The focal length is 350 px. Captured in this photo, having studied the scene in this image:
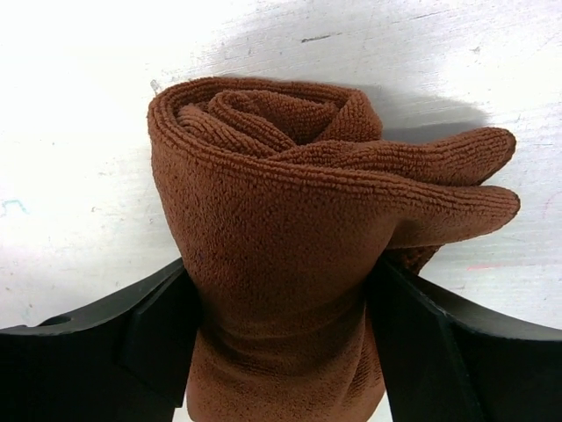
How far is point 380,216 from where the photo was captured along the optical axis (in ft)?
0.32

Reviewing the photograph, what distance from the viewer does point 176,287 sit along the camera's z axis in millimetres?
106

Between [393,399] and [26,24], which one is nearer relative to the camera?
[393,399]

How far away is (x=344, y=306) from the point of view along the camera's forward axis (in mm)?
121

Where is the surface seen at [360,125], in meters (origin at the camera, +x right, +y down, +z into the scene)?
(0.024, -0.030, 0.113)

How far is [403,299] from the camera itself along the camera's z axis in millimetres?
97

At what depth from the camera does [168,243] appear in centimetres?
17.0

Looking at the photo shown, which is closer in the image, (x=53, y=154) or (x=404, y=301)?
(x=404, y=301)

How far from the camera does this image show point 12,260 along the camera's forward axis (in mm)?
194

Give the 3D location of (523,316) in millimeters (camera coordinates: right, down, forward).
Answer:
(111, 47, 160)

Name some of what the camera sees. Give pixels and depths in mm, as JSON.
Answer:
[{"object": "rust-brown towel", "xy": [281, 228], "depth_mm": 95}]

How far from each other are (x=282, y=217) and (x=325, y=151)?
0.02 metres

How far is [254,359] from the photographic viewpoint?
4.83 inches

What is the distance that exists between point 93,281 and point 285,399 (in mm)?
130

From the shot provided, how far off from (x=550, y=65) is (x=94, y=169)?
179 mm

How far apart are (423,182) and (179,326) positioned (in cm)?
8.7

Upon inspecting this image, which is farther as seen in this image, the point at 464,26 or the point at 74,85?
the point at 74,85

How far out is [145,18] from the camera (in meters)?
0.12
